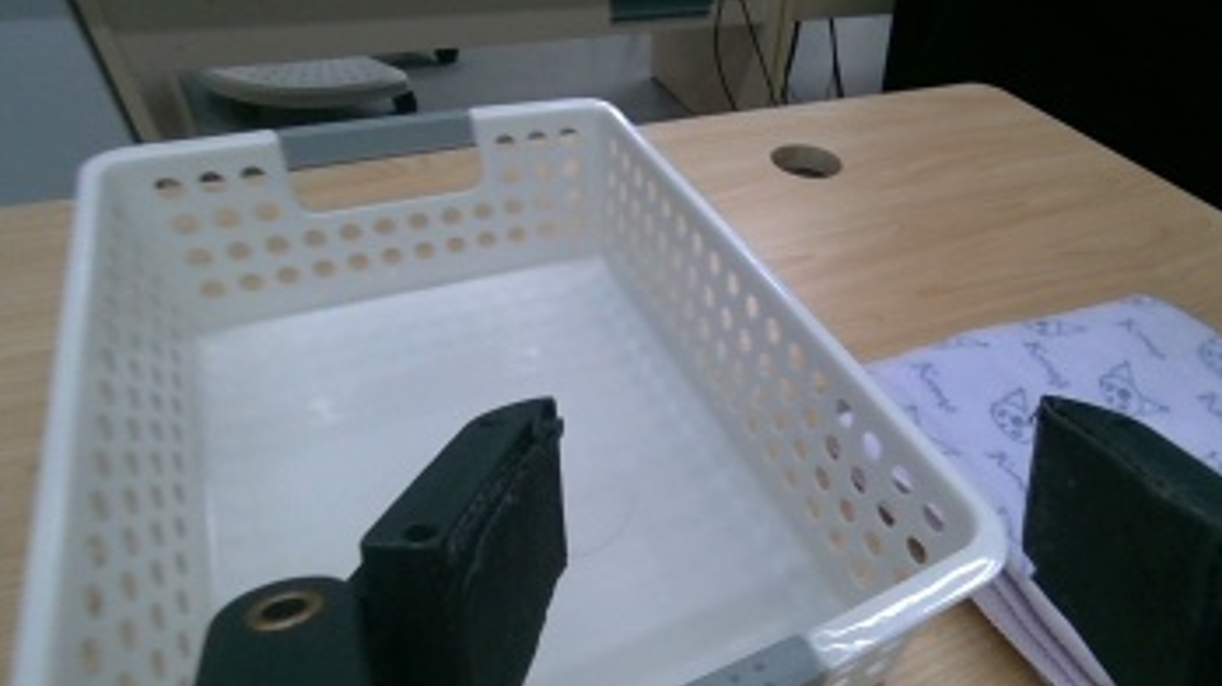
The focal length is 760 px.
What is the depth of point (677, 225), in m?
0.316
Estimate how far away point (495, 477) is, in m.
0.082
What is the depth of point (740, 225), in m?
0.448
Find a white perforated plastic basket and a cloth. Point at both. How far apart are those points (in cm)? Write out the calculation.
White perforated plastic basket: at (292, 341), depth ~ 33.6 cm
Cloth: at (1122, 355), depth ~ 33.9 cm
Offset in the image plane ~ 37.0 cm
Depth offset = 33.9 - 33.6 = 0.3 cm
Straight-line distance = sqrt(offset in the image plane**2 + depth offset**2) = sqrt(37.0**2 + 0.3**2) = 37.0 cm
